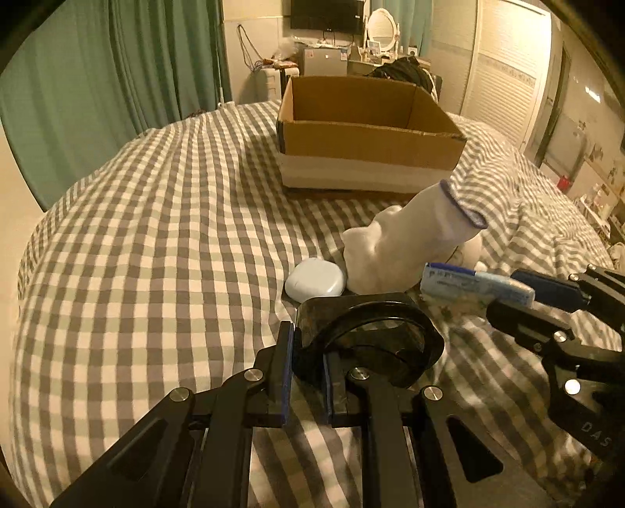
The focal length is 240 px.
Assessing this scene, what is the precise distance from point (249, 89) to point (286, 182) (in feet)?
6.880

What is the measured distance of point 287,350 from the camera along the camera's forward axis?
98mm

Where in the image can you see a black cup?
[374,332]

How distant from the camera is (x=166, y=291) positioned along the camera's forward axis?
142mm

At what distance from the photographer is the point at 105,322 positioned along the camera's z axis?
106mm

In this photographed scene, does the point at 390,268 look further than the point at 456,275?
Yes

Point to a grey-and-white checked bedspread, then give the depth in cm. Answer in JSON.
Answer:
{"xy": [156, 218], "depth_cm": 17.4}

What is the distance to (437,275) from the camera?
128 millimetres

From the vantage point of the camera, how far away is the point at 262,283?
0.635 ft

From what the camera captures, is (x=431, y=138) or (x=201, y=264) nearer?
(x=201, y=264)

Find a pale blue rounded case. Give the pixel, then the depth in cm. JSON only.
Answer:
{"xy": [315, 281], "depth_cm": 20.4}

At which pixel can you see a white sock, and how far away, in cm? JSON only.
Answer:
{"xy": [410, 234], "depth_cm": 16.7}

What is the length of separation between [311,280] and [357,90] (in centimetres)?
32.6

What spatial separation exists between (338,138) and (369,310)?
0.191 m

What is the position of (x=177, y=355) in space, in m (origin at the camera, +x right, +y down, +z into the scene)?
(-0.073, 0.052, 0.121)

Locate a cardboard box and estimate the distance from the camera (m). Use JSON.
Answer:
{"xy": [367, 132], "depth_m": 0.207}

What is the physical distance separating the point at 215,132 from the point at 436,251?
367 millimetres

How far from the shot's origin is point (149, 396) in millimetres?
96

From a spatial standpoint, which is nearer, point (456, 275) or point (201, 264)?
point (456, 275)

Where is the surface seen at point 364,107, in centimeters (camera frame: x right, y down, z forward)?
(10.5, -27.1, 33.3)

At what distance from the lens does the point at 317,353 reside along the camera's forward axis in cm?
9.8

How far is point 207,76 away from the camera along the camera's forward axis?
4.897ft

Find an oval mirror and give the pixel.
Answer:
(381, 23)
